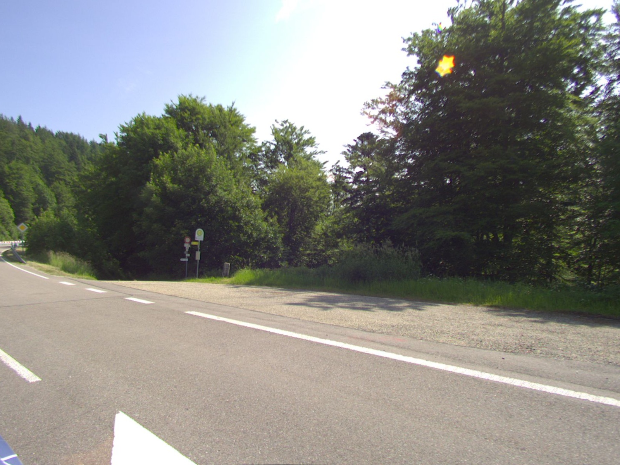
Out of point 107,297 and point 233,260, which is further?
point 233,260

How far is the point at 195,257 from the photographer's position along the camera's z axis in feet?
81.6

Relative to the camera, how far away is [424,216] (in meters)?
22.9

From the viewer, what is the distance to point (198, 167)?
25.3 m

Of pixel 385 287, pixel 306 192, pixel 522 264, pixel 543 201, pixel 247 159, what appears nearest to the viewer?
pixel 385 287

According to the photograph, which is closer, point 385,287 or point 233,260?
point 385,287

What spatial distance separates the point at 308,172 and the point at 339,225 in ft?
19.0

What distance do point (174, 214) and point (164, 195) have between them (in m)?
1.47

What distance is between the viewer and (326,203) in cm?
3372

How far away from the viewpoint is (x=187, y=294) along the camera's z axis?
501 inches

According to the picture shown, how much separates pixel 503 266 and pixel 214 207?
55.8 ft

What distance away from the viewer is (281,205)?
3260 centimetres

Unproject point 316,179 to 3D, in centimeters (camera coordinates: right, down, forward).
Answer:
(54, -451, 3403)

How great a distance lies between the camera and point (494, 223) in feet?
69.0

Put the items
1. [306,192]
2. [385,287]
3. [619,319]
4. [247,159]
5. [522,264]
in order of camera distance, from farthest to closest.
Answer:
[247,159], [306,192], [522,264], [385,287], [619,319]

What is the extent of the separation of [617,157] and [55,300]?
63.0ft

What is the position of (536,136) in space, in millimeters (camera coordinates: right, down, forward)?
(13712, -5700, 24511)

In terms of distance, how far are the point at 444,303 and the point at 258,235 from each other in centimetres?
1276

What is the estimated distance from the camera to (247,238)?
77.8 ft

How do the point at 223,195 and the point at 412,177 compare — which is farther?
the point at 412,177

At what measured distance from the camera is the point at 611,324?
1058cm

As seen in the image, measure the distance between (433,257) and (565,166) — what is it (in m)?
7.81

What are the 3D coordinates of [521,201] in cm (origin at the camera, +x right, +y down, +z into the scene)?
(1208, -174, 2310)
